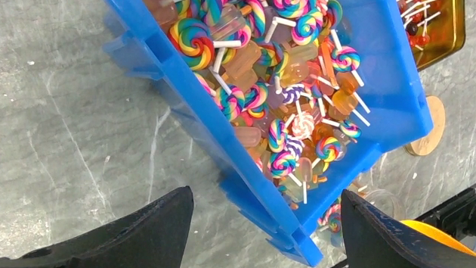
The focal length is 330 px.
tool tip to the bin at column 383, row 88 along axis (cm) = 12.9
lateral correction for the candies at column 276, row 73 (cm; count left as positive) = -0.4
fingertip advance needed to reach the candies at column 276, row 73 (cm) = 11.5
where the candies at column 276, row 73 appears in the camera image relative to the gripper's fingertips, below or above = above
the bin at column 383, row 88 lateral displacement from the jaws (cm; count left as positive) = -8.9
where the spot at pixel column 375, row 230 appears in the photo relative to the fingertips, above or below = below
